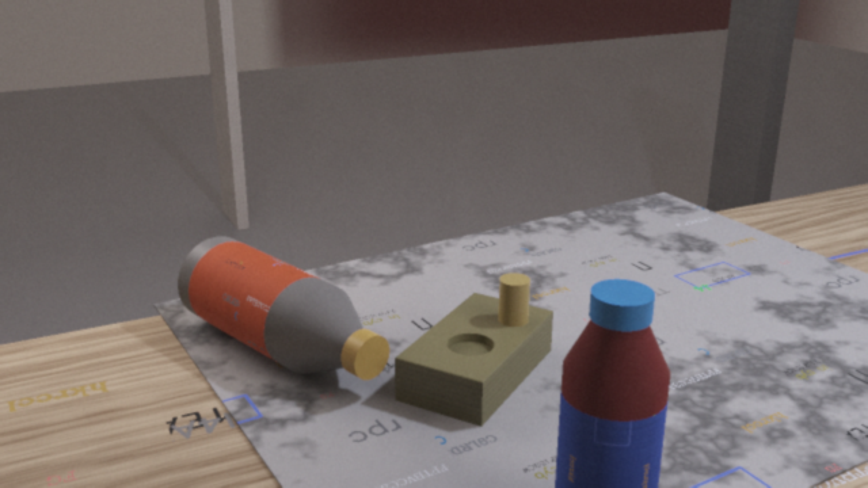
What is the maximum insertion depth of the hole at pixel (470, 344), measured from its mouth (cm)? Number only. 0.6
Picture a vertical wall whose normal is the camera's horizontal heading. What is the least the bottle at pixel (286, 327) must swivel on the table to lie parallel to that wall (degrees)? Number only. 44
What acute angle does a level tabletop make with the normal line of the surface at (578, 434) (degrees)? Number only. 0
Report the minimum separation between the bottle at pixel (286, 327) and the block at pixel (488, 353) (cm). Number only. 0.8
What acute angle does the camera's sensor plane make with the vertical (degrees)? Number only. 22
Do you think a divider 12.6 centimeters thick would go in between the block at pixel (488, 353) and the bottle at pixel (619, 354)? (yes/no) no
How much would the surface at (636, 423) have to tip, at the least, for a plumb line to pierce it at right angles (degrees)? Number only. 89
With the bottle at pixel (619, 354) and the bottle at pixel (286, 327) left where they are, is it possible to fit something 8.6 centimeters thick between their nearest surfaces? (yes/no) yes
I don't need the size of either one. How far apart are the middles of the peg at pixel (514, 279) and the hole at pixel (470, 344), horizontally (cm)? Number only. 4.6
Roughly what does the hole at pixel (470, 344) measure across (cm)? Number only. 3.1
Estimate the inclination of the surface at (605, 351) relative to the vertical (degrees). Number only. 26
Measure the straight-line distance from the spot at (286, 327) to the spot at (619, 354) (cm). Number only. 24.6
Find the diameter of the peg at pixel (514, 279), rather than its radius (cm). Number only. 2.1
